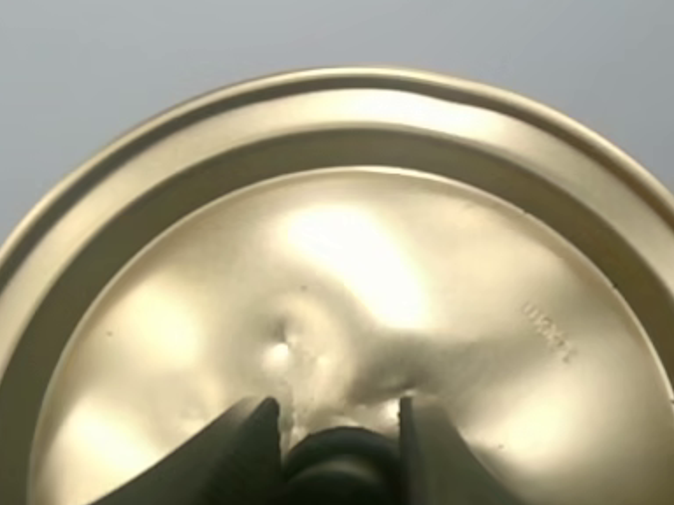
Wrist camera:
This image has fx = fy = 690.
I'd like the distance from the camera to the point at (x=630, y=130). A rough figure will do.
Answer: Roughly 17 inches
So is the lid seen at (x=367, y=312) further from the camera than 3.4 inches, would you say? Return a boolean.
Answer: True
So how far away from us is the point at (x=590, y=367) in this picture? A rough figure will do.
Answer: Roughly 5 inches
